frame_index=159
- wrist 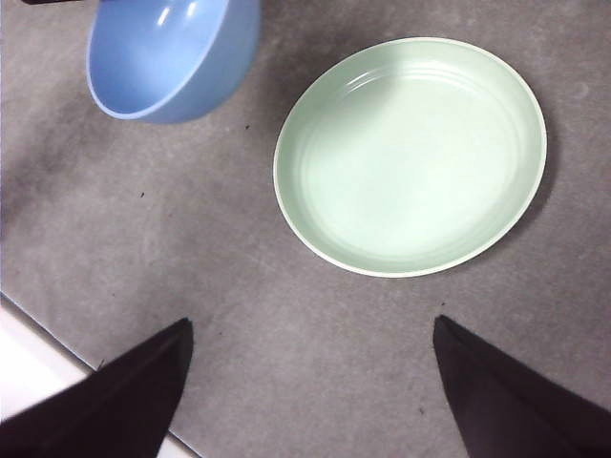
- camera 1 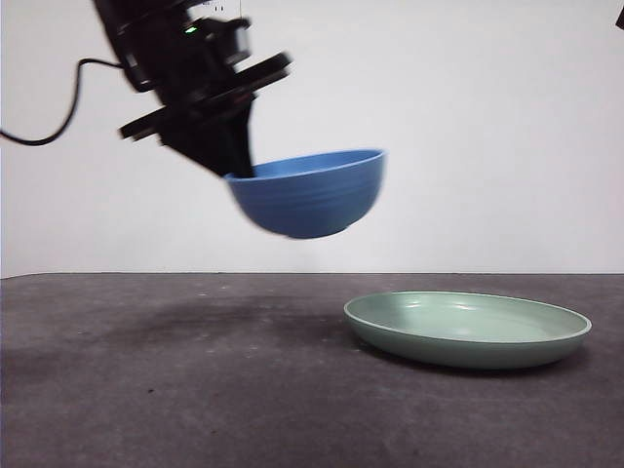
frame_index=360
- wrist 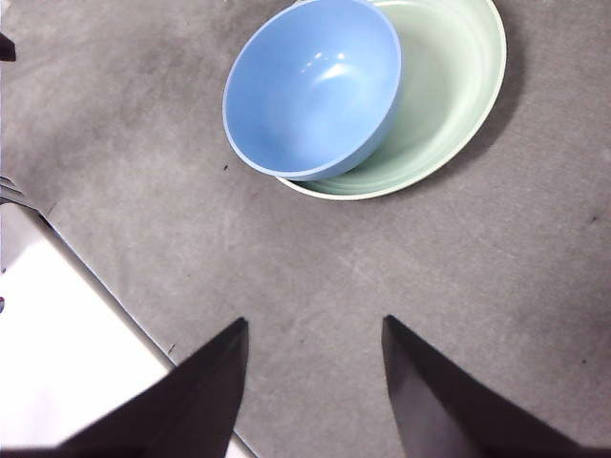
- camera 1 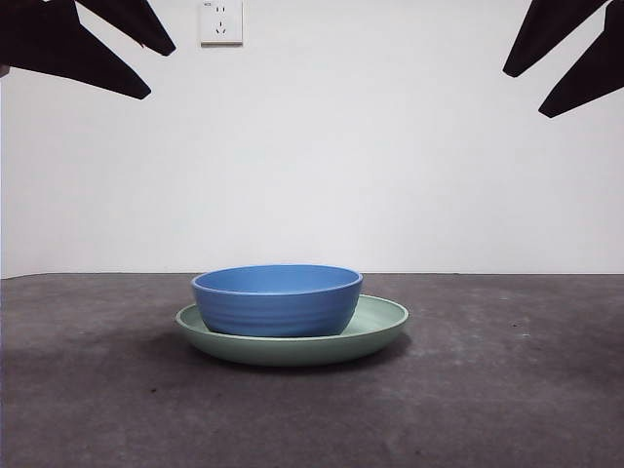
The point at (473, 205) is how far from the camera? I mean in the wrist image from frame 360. Depth: 28.8 cm.
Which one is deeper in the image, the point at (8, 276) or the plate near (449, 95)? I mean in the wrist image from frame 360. the point at (8, 276)
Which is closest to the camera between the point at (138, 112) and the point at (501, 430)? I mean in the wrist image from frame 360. The point at (501, 430) is in front.
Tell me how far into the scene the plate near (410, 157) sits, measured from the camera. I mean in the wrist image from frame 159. 34.0 cm from the camera.
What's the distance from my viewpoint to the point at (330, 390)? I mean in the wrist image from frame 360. About 29.3 cm from the camera.
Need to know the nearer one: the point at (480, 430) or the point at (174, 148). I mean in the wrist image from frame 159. The point at (480, 430) is in front.
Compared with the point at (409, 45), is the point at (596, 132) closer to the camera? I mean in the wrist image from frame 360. yes
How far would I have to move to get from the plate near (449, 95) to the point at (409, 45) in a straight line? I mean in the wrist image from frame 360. Around 6.8 cm.
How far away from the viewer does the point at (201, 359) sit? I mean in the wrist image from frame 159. Looks like 34.3 cm.
